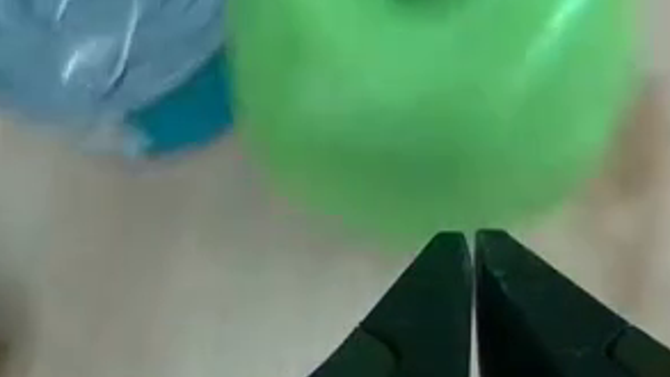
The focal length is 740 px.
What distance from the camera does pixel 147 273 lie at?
19.0 centimetres

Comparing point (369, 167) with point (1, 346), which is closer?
point (369, 167)

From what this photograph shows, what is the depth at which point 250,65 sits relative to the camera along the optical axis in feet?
0.43

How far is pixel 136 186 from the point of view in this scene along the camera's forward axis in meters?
0.20

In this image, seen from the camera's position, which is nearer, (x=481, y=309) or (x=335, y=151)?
(x=481, y=309)

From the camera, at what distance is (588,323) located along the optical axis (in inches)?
2.95

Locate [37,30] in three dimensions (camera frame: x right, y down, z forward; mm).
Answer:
(-69, -37, 180)

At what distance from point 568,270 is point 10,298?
137mm

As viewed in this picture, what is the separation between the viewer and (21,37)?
18.1 centimetres

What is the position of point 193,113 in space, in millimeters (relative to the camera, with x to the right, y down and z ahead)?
(-34, -18, 183)

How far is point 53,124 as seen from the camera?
18.0 cm

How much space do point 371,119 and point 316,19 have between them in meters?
0.02

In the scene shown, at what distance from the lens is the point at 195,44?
172 mm

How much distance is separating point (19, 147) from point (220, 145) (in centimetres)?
5.7

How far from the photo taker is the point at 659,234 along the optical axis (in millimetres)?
165

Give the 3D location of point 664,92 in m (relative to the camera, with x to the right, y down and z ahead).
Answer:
(0.081, -0.024, 0.175)

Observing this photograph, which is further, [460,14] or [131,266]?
[131,266]

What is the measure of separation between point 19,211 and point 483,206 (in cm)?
13.2

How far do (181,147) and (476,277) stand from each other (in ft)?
0.38

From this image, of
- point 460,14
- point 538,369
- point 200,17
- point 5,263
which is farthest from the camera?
point 5,263

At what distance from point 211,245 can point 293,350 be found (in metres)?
0.03

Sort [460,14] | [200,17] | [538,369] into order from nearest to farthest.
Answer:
[538,369]
[460,14]
[200,17]

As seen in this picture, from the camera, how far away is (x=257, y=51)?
129mm
